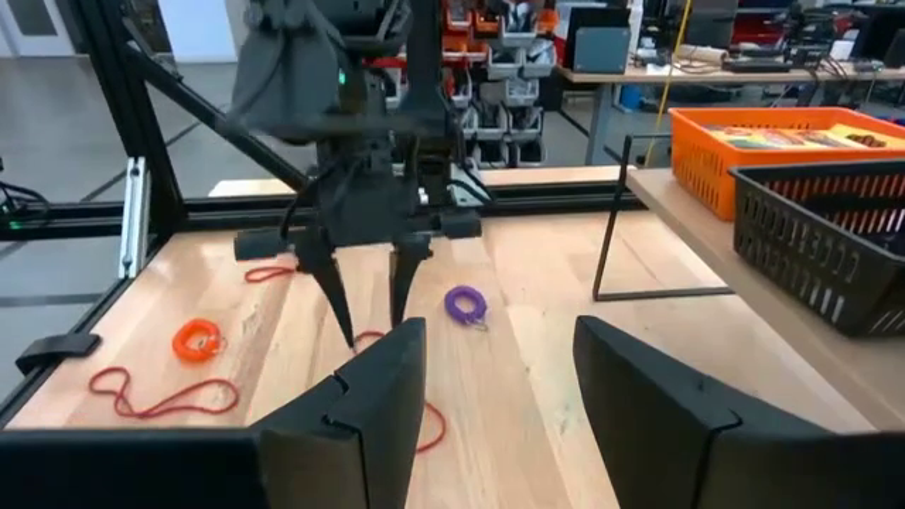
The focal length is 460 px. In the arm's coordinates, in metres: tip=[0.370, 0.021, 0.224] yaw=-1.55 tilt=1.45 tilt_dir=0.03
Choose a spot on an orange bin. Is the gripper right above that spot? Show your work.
Orange bin: at (704, 156)
Spot straight below the gripper: below the picture
Offset right in the picture ~ 0.170 m
Offset up in the picture ~ 0.244 m
Picture right, in the arm's axes = (cos(yaw), sin(yaw)) = (cos(-1.55), sin(-1.55)) = (0.021, -1.000)
Picture up, in the arm's axes = (-sin(yaw), cos(yaw)) = (1.000, 0.021)
Move = offset right * picture right + offset up * picture up = 0.170 * (0.021, -1.000) + 0.244 * (1.000, 0.021) = (0.248, -0.165) m
Goal = tip + move = (0.370, 0.021) + (0.248, -0.165) = (0.618, -0.144) m
Length of the move = sqrt(0.248**2 + (-0.165)**2) = 0.298 m
Lined up (within 0.02 m)? 0.298 >= 0.02, so no
